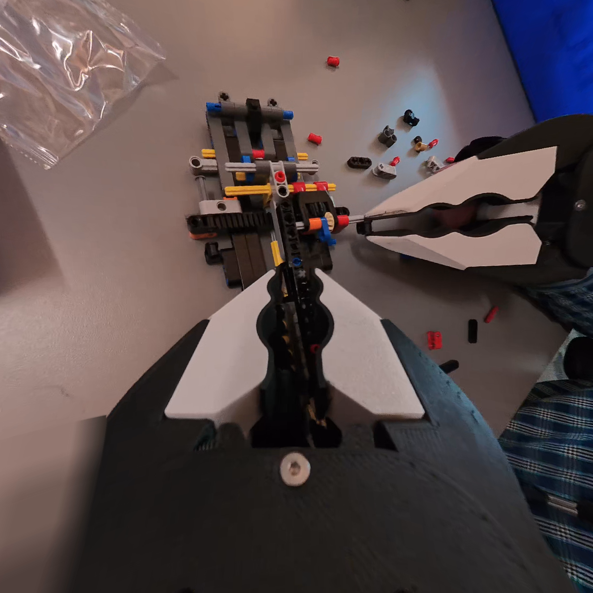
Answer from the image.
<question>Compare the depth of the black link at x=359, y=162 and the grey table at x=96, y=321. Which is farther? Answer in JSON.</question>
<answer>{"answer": "black link"}</answer>
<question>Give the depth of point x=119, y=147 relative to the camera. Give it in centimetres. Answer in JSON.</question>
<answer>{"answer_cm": 13.9}</answer>
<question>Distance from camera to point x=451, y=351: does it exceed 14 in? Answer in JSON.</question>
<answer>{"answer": false}</answer>
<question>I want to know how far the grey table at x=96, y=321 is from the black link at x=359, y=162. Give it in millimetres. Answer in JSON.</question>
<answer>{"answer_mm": 214}</answer>
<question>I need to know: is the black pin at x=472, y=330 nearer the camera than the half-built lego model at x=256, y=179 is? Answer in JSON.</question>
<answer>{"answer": false}</answer>
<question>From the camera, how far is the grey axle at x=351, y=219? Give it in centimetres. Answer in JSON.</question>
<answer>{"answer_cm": 16.4}</answer>
